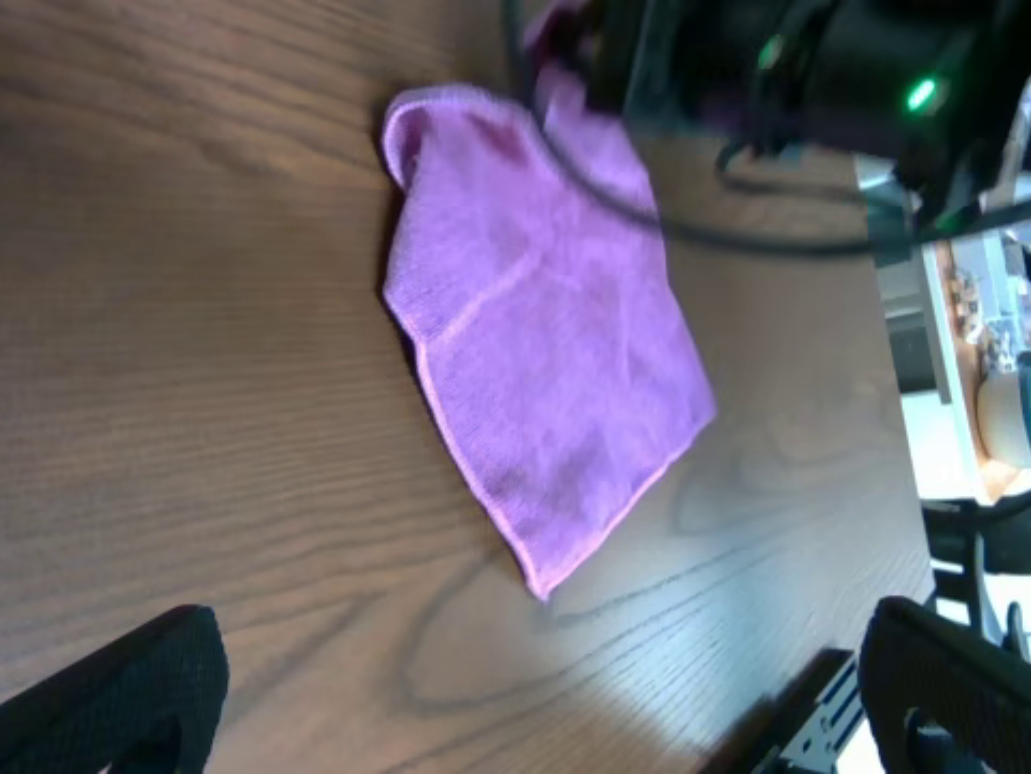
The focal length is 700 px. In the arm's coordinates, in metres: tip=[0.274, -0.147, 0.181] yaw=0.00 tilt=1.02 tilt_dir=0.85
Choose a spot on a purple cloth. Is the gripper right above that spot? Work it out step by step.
Purple cloth: at (531, 302)
Where the gripper would land: (84, 585)
Offset right in the picture ≈ 0.204 m
Offset up in the picture ≈ 0.154 m
Picture right, in the arm's axes = (cos(yaw), sin(yaw)) = (cos(0.00), sin(0.00)) = (1.000, 0.000)
Picture up, in the arm's axes = (-sin(yaw), cos(yaw)) = (0.000, 1.000)
Move = offset right × picture right + offset up × picture up = 0.204 × (1.000, 0.000) + 0.154 × (0.000, 1.000) = (0.204, 0.154) m
Goal = tip + move = (0.274, -0.147) + (0.204, 0.154) = (0.478, 0.007) m
Distance to move = √(0.204² + 0.154²) = 0.256 m
Lined up (within 0.02 m)? 0.256 ≥ 0.02, so no
